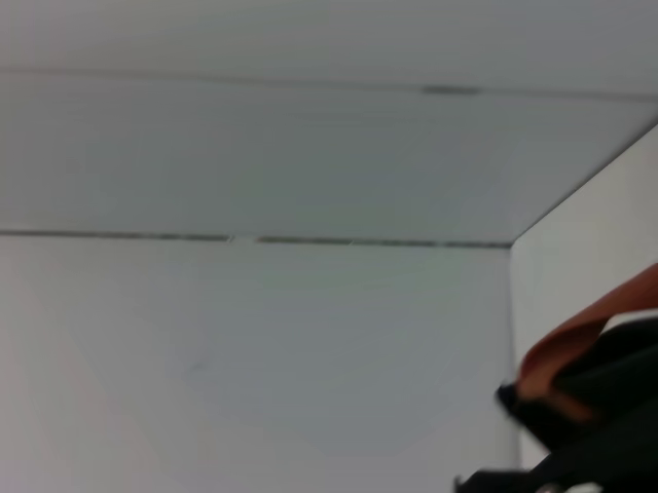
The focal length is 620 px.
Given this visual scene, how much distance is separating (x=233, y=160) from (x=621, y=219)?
37.6 cm

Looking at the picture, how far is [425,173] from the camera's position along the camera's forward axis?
64.6 centimetres

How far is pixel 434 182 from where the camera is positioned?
670 mm

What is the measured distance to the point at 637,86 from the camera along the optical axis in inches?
19.17

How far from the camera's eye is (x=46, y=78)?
486 millimetres

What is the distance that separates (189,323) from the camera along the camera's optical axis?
832mm

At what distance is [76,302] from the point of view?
0.828m

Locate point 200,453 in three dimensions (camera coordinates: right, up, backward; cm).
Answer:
(-17.1, -26.0, -79.4)

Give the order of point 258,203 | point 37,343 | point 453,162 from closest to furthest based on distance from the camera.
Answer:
point 453,162 < point 258,203 < point 37,343

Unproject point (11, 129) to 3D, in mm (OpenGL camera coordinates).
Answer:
(-292, 107, -566)

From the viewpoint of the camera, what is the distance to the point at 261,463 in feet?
2.611

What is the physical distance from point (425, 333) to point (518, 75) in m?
0.455

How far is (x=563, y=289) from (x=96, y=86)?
52.3 centimetres

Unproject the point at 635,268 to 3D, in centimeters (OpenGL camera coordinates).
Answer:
(26.8, -1.8, -56.1)

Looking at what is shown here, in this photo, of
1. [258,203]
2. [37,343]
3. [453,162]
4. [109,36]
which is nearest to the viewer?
[109,36]

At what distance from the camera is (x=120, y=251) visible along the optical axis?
0.847m

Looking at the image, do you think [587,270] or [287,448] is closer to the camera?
[587,270]

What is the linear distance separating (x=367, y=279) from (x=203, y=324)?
23.1cm

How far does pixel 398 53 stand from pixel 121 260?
0.541 metres

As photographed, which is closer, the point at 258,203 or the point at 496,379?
the point at 258,203

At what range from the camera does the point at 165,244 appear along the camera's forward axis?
0.853 m

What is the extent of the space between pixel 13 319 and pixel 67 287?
7.7 centimetres
